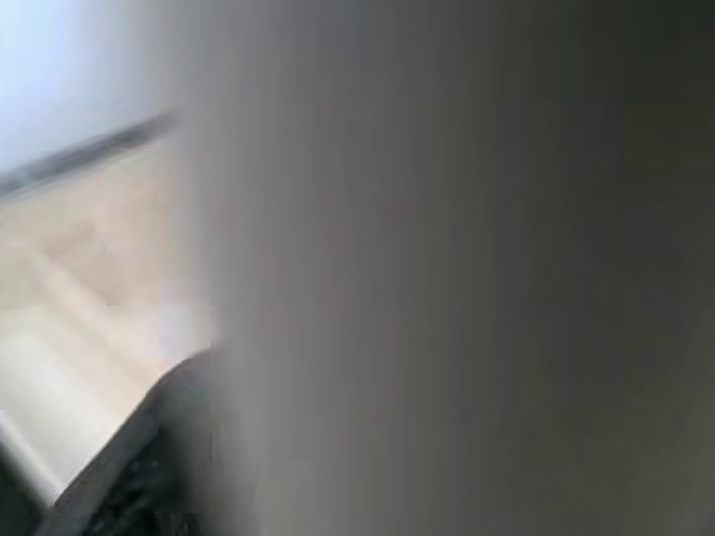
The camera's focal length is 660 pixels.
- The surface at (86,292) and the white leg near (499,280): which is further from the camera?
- the surface at (86,292)
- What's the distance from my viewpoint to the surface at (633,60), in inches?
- 3.4 inches
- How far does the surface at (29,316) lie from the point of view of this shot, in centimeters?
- 28.5 centimeters
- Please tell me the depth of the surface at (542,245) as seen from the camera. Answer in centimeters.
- 8.4 centimeters
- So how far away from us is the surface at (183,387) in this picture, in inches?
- 3.1 inches
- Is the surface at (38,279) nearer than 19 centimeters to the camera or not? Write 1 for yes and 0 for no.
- 0
